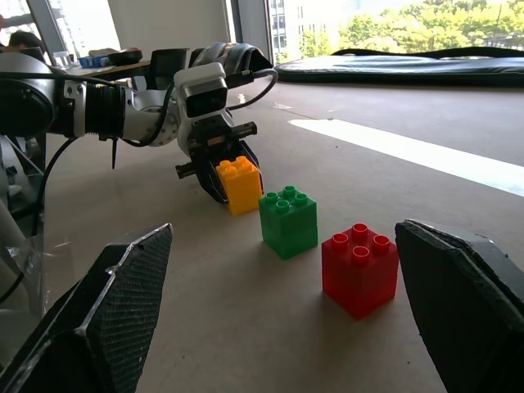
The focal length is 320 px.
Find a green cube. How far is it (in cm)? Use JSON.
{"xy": [288, 213], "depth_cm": 22.5}
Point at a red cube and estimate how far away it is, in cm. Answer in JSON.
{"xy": [359, 257], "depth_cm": 16.9}
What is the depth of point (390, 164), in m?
0.35
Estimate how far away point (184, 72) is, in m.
0.30
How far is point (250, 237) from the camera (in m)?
0.27
